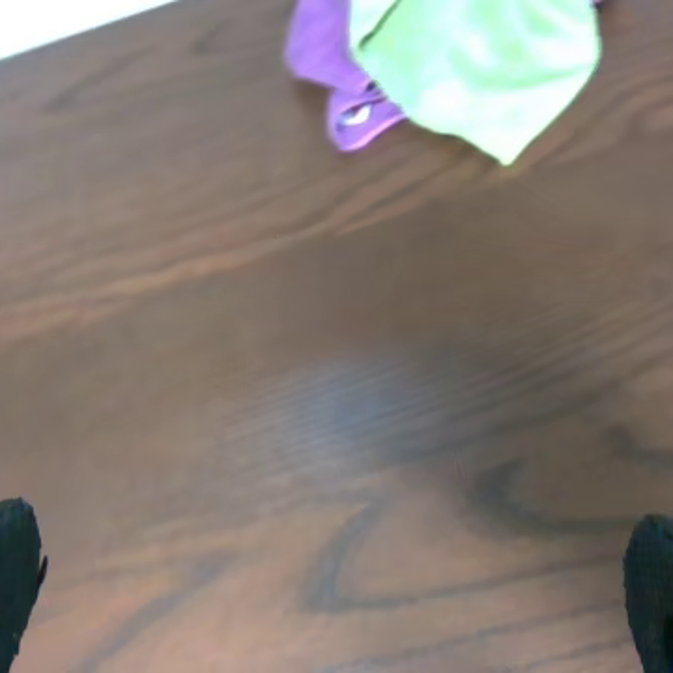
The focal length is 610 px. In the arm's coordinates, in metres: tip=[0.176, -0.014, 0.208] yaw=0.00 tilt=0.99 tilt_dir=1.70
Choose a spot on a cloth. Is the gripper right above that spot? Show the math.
Cloth: pixel (481, 64)
Where the gripper would land: (421, 652)
Offset right in the image: about 0.071 m
Offset up in the image: about 0.362 m
Image right, in the arm's axes = (cos(yaw), sin(yaw)) = (cos(0.00), sin(0.00)) = (1.000, 0.000)
Image up, in the arm's axes = (-sin(yaw), cos(yaw)) = (0.000, 1.000)
Move = offset right * image right + offset up * image up = 0.071 * (1.000, 0.000) + 0.362 * (0.000, 1.000) = (0.071, 0.362) m
Goal = tip + move = (0.176, -0.014) + (0.071, 0.362) = (0.247, 0.348) m
Length of the move = sqrt(0.071^2 + 0.362^2) = 0.369 m
Lined up (within 0.02 m)? 0.369 >= 0.02, so no
